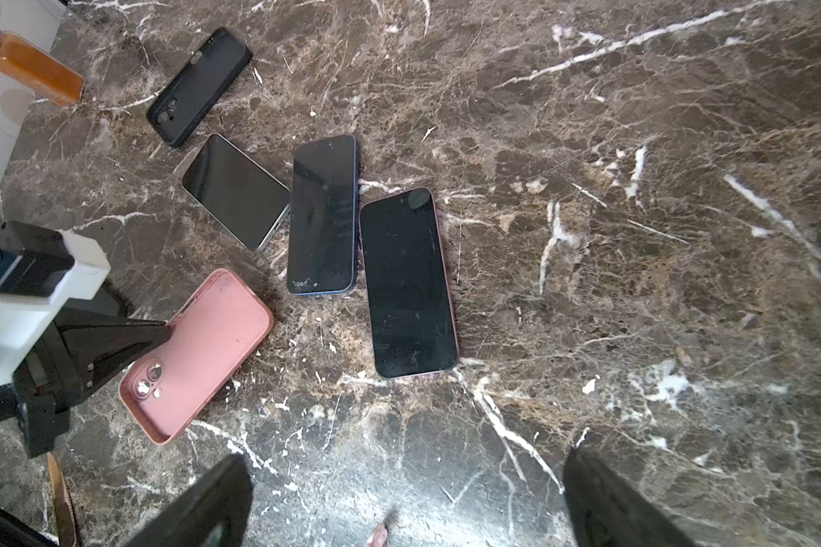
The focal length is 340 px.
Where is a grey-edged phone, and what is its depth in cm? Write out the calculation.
Position in the image: (236, 191)
Opposite edges: (215, 218), (257, 164)
Apparent size = √((257 - 215)² + (218 - 164)²) = 68 px
Real size ≈ 7.0 cm
Depth = focal length · real size / apparent size = 340 · 7.0 / 68 = 35.0 cm
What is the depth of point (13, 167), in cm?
53.1
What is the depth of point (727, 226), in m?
0.228
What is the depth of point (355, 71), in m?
0.356
